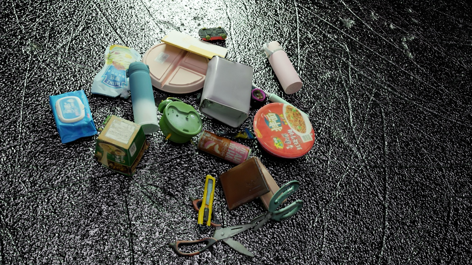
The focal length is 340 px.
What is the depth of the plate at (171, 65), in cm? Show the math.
Opposite edges: (142, 59), (204, 80)
Real size parallel to the image plane ≈ 21.2 cm
Apparent size = √((204 - 142)² + (80 - 59)²) = 65 px
Distance from the camera = focal length × real size / apparent size = 340 × 21.2 / 65 = 110.9 cm
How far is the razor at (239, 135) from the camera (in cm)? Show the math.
Opposite edges: (216, 133), (254, 136)
Real size parallel to the image plane ≈ 11.2 cm
Apparent size = √((254 - 216)² + (136 - 133)²) = 38 px
Distance from the camera = focal length × real size / apparent size = 340 × 11.2 / 38 = 100.2 cm
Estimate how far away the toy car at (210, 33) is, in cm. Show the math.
Opposite edges: (198, 34), (226, 33)
Real size parallel to the image plane ≈ 10.0 cm
Apparent size = √((226 - 198)² + (34 - 33)²) = 28 px
Distance from the camera = focal length × real size / apparent size = 340 × 10.0 / 28 = 121.4 cm
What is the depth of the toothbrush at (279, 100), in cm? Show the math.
Opposite edges: (252, 87), (308, 115)
Real size parallel to the image plane ≈ 20.9 cm
Apparent size = √((308 - 252)² + (115 - 87)²) = 63 px
Distance from the camera = focal length × real size / apparent size = 340 × 20.9 / 63 = 112.8 cm
